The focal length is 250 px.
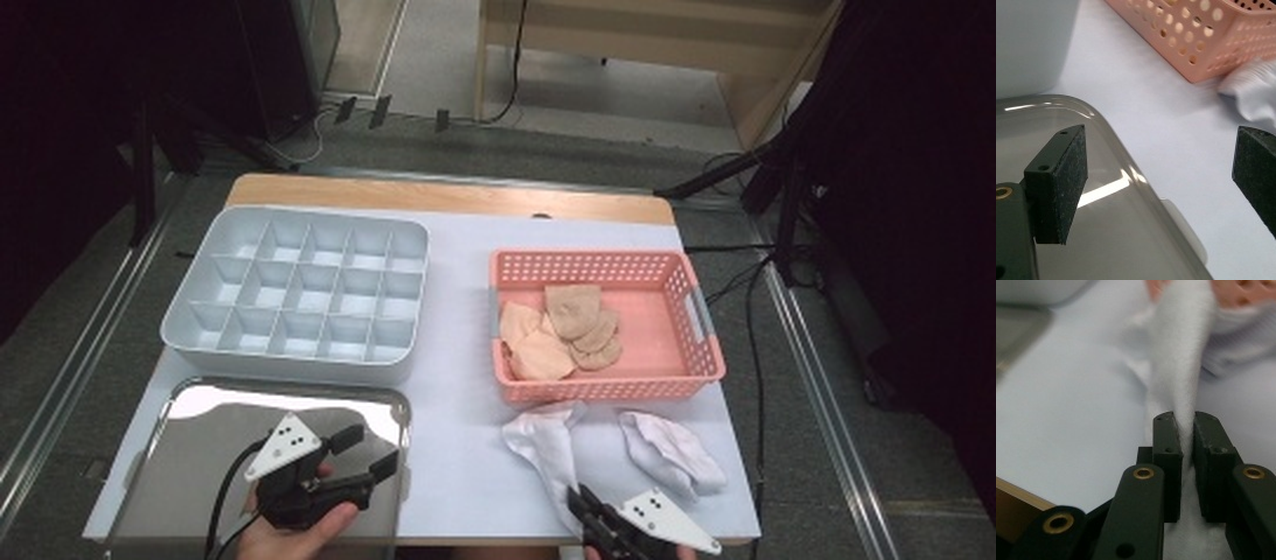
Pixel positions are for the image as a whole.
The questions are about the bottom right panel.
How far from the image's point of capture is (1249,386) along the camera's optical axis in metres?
0.154

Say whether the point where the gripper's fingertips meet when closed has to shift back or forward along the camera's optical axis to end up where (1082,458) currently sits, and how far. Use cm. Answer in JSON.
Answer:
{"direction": "forward", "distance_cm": 4.9}

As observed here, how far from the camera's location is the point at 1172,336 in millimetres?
135

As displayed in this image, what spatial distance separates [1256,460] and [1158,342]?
0.290 feet

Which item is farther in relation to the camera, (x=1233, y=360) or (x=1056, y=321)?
(x=1056, y=321)

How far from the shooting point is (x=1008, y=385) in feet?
0.761

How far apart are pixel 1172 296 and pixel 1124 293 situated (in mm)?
157

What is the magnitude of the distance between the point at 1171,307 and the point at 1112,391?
7.3 cm

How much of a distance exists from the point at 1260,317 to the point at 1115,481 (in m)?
0.141

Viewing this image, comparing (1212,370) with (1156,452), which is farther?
(1212,370)

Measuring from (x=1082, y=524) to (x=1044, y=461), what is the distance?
0.119 m

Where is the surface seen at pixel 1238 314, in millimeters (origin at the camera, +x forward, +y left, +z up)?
(161, -68, 70)

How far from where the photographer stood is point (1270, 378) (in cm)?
15.3

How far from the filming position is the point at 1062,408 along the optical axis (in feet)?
0.633

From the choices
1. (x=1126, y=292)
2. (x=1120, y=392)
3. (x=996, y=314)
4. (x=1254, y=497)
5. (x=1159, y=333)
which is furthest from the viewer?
(x=996, y=314)

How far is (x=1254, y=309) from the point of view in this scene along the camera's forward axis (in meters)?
0.160

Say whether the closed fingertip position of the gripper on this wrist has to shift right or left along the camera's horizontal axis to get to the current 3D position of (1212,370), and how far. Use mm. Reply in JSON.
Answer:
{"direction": "right", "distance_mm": 31}

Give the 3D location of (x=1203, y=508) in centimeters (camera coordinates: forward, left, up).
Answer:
(8.3, -2.2, -2.9)

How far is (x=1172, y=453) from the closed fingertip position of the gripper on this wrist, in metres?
0.035

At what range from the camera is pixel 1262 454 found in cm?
12.6

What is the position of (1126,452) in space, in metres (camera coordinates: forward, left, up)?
(0.153, 0.005, -0.019)

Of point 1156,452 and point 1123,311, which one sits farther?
point 1123,311

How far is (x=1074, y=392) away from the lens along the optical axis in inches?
7.88

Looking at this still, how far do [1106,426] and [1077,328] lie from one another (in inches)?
5.40

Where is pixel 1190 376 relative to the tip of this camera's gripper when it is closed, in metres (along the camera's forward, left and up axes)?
(0.003, -0.004, 0.026)

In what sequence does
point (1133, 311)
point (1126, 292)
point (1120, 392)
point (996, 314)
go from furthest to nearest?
point (996, 314)
point (1126, 292)
point (1133, 311)
point (1120, 392)

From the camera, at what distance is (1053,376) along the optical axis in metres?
0.222
